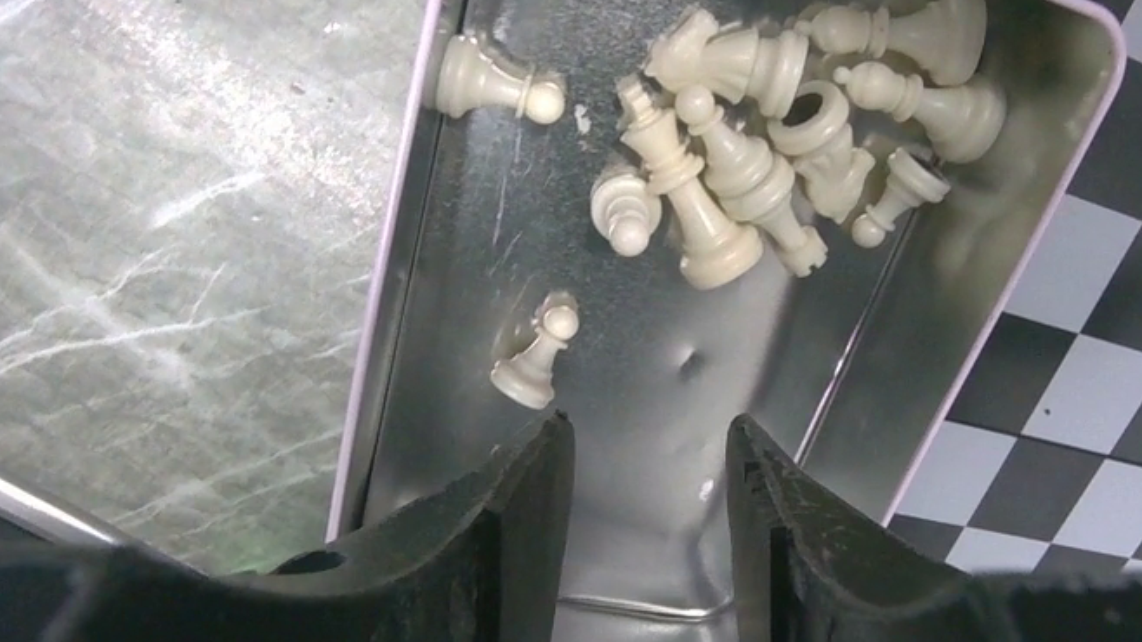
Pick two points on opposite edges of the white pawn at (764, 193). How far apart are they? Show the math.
Actual span ≈ 4.8 cm
Edges: (675, 109), (825, 251)
Span in pixels = sqrt((825 - 675)^2 + (251 - 109)^2) = 207 px
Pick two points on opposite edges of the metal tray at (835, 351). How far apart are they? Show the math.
Actual span ≈ 12.8 cm
Edges: (380, 261), (961, 378)
Span in pixels = sqrt((961 - 380)^2 + (378 - 261)^2) = 593 px
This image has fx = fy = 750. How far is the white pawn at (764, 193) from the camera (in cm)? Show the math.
Distance = focal length * actual span / span in pixels = 750 * 4.8 / 207 = 17.4 cm
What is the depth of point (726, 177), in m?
0.162
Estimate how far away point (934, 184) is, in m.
0.170
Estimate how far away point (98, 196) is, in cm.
15.9
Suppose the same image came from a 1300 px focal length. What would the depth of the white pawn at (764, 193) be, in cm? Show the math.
Distance = focal length * actual span / span in pixels = 1300 * 4.8 / 207 = 30.1 cm
